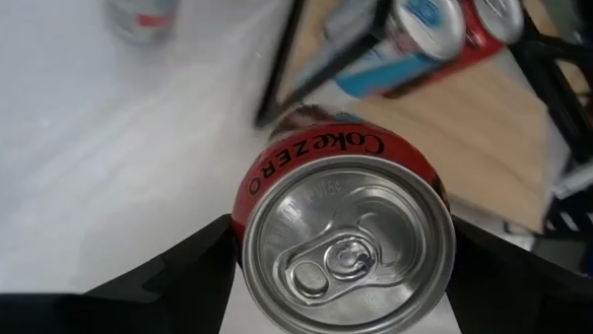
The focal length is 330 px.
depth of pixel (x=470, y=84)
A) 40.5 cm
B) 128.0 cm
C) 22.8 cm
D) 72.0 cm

A)

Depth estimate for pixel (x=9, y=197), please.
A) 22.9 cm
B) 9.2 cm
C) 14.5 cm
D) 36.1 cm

A)

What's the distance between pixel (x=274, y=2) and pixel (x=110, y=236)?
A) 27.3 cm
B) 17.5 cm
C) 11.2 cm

A)

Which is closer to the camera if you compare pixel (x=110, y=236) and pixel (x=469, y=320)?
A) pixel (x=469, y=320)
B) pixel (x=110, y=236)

A)

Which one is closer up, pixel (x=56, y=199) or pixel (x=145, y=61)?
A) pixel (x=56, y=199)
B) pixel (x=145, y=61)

A)

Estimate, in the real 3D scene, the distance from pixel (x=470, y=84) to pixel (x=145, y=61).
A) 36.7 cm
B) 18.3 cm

A)

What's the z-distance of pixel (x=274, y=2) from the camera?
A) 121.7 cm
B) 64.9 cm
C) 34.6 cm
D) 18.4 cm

C)

